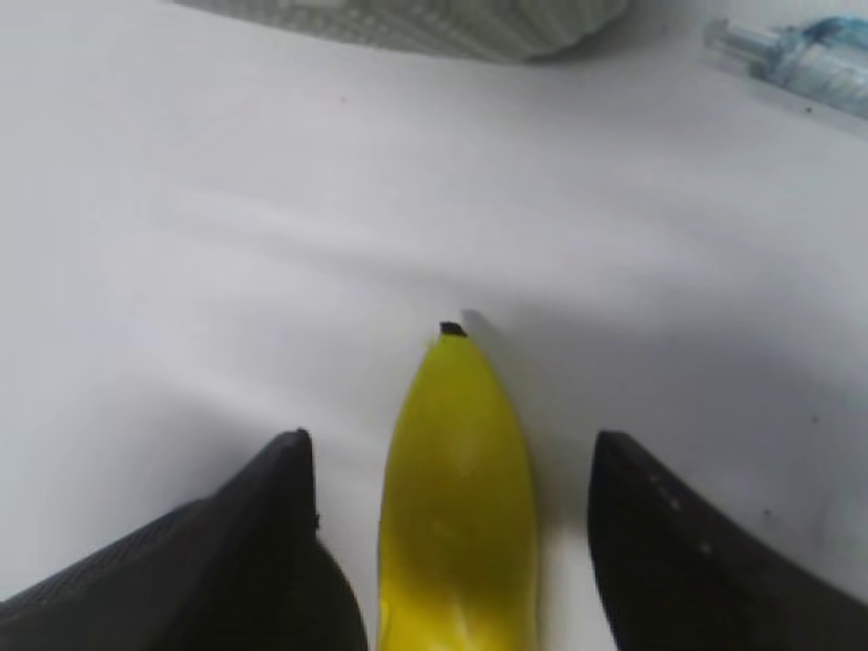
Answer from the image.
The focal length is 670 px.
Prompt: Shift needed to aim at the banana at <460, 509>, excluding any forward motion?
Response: right: 2mm / down: 9mm

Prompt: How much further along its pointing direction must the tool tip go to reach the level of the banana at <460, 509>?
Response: 8mm

